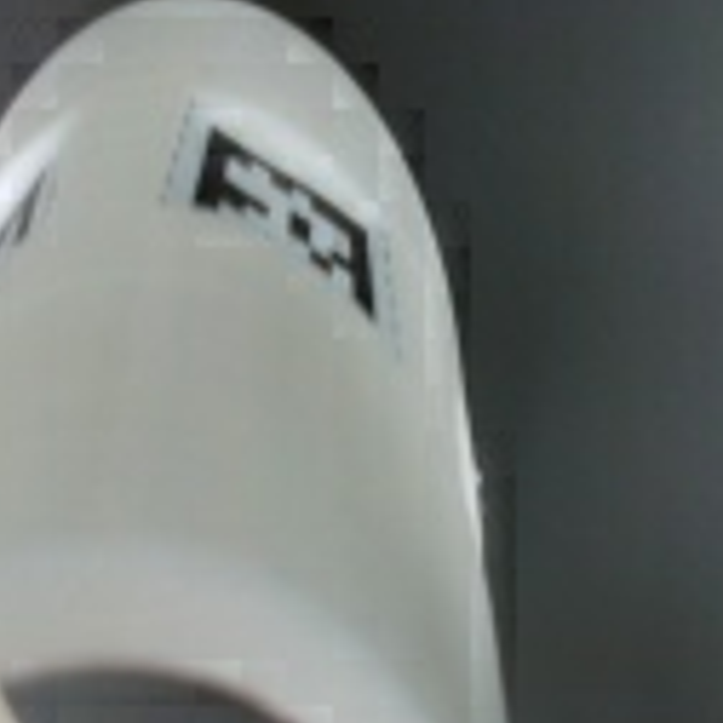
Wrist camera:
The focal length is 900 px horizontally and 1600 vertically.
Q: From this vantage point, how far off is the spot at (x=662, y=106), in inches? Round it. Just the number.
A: 7
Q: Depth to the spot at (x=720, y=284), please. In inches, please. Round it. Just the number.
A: 7
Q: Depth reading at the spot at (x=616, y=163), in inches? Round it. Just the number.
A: 7
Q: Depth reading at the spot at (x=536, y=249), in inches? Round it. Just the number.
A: 7
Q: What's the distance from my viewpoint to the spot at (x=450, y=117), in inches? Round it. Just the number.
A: 7
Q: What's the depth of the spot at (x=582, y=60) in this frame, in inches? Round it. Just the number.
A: 7
